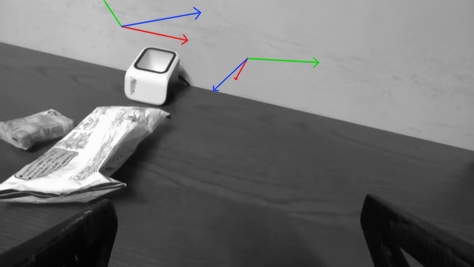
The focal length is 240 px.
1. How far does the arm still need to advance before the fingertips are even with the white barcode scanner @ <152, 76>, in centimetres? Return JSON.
{"value_cm": 41.0}
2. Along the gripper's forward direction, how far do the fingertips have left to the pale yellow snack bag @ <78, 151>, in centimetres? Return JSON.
{"value_cm": 18.7}
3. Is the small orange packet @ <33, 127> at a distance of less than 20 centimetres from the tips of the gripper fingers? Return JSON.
{"value": false}
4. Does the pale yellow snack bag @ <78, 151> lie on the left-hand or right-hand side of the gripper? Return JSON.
{"value": "left"}
